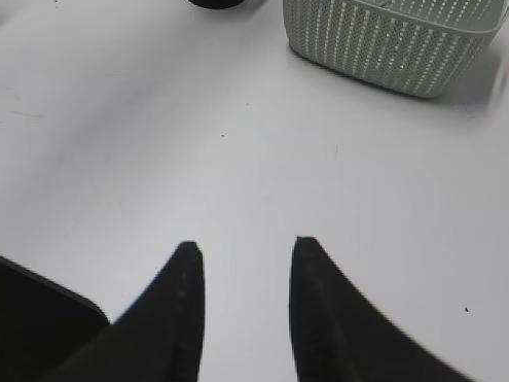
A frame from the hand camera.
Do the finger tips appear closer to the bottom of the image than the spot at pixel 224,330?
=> No.
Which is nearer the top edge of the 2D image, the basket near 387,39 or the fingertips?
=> The basket near 387,39.
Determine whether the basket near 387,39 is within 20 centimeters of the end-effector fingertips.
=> No.
